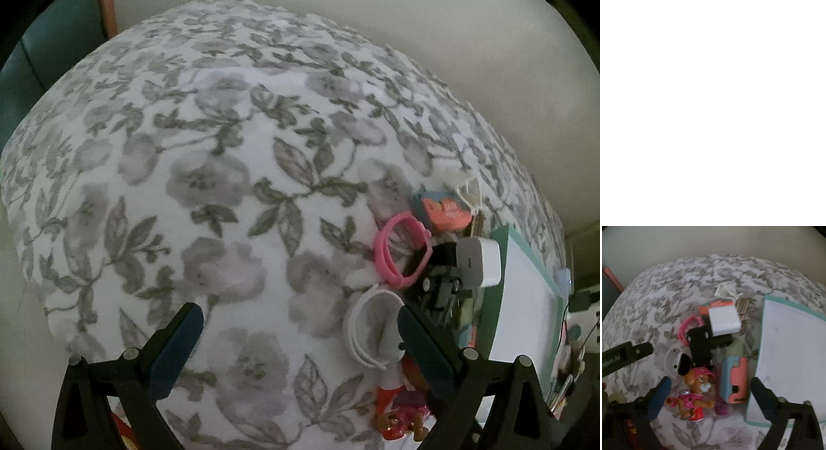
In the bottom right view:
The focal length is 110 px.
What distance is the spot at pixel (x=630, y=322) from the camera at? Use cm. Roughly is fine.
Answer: 29
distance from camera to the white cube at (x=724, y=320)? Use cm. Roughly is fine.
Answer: 15
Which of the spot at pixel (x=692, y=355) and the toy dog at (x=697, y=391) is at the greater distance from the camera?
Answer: spot at pixel (x=692, y=355)
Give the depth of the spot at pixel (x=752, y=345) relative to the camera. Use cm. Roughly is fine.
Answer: 18
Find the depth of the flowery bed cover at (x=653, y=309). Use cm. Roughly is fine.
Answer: 28
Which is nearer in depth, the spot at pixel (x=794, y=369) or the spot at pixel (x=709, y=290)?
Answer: spot at pixel (x=794, y=369)
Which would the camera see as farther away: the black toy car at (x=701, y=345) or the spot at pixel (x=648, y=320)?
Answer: spot at pixel (x=648, y=320)
